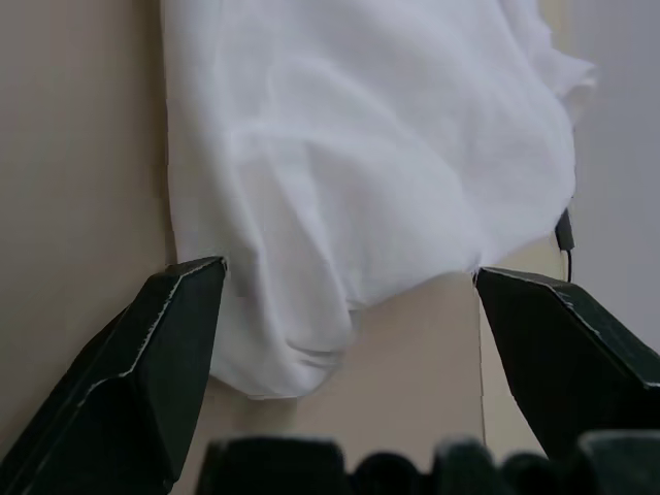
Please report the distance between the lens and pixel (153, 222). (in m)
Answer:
0.101 metres
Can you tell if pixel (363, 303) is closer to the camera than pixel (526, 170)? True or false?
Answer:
true
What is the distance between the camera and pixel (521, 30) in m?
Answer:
0.200 metres
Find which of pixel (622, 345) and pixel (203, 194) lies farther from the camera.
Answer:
pixel (203, 194)
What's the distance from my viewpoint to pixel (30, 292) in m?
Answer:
0.081 metres
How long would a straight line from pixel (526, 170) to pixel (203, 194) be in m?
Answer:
0.140 metres
